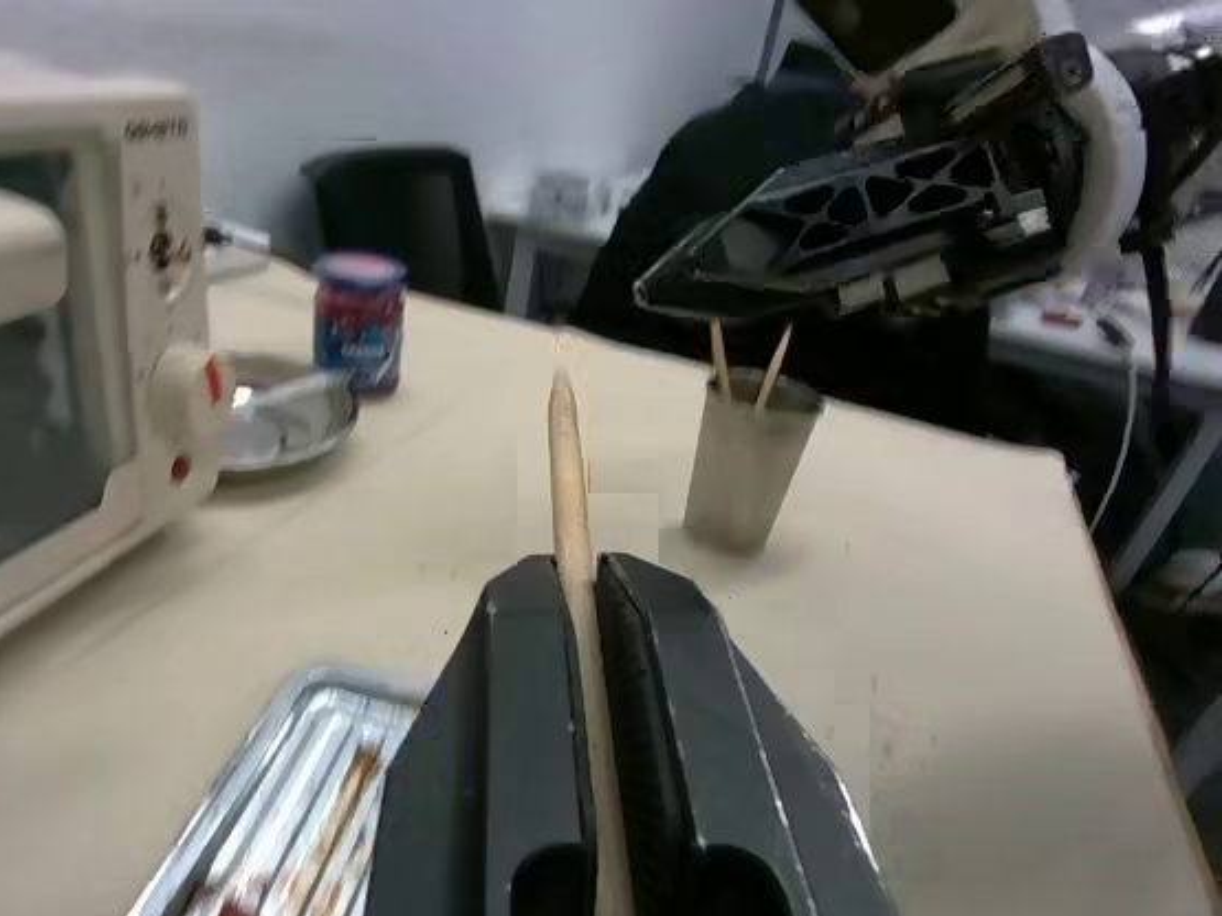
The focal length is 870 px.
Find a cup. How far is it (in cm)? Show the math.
Position in the image: (749, 450)
Edge pixels: (699, 440), (790, 479)
Apparent span = √((790 - 699)² + (479 - 440)²) = 99 px
Real span ≈ 5.3 cm
Distance = focal length × real span / apparent span = 870 × 5.3 / 99 = 46.6 cm
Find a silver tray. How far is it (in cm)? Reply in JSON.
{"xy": [280, 837], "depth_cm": 26.4}
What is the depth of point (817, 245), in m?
0.184
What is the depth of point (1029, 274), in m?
0.198
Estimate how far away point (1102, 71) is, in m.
0.193
